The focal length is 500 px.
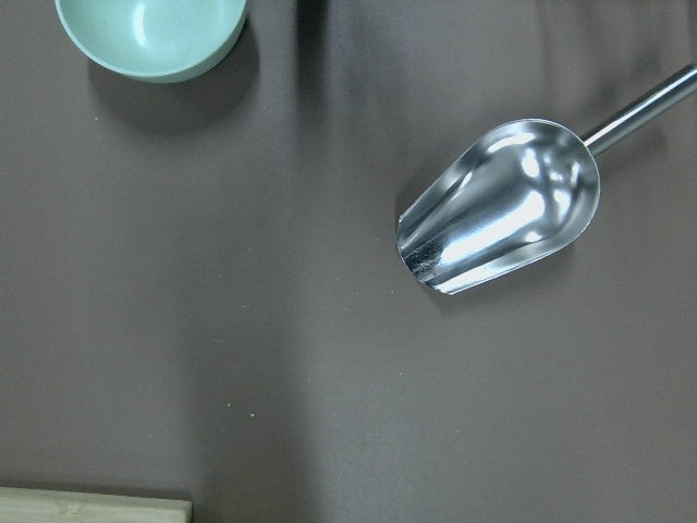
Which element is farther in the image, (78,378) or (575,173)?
(78,378)

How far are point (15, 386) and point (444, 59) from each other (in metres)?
0.416

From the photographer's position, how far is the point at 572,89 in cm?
39.1

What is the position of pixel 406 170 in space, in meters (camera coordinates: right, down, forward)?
(0.044, -0.069, 0.390)

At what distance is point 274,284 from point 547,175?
8.46 inches

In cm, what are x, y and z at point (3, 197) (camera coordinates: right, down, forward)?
(-26.9, -4.8, 39.0)

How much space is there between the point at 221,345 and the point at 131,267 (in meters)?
0.092

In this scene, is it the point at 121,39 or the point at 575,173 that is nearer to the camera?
the point at 575,173

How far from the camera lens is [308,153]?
0.391 m

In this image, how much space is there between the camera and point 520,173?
359 mm

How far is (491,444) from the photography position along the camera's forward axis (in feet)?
1.250

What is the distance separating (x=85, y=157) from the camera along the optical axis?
15.40 inches

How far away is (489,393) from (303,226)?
19.1 cm

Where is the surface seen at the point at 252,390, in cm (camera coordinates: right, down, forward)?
(-7.4, 10.0, 38.3)

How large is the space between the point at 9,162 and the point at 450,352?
372 millimetres

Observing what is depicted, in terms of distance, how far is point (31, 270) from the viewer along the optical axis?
0.388 meters

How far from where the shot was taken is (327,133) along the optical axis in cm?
39.1

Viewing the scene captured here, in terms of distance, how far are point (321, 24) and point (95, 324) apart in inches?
11.46

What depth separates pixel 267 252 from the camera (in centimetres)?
38.8

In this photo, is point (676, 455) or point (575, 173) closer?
point (575, 173)

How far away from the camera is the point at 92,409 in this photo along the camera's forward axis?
38.3 centimetres
